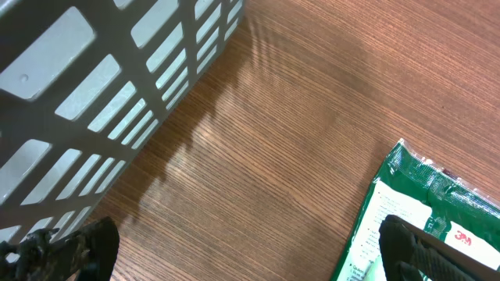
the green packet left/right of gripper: right
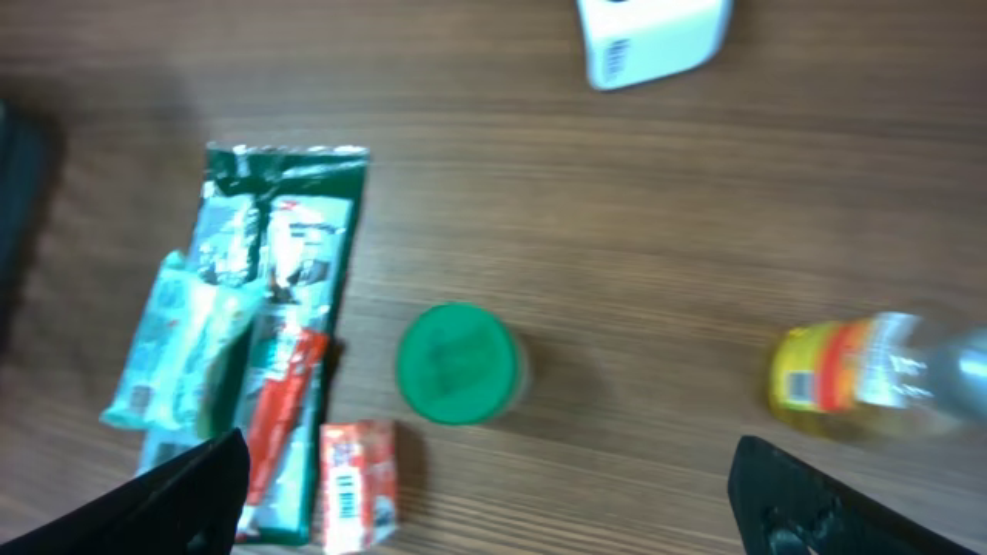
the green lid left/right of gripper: left
